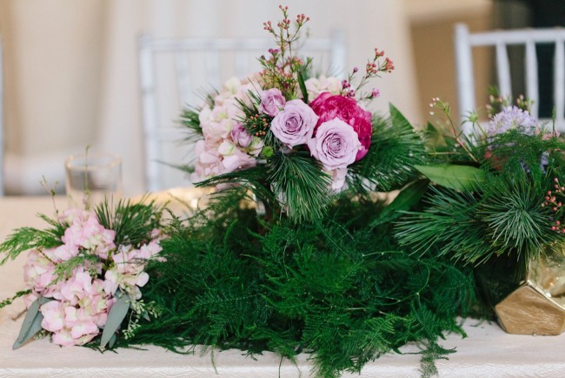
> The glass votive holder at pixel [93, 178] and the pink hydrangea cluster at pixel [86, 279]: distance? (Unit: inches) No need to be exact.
~12 inches
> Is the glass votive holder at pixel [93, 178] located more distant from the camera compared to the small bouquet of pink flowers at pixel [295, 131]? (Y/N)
Y
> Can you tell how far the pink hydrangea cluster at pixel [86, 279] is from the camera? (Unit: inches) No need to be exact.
~55 inches
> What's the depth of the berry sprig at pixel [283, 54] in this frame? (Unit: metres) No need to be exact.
~1.43 metres
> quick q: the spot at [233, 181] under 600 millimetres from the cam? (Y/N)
N
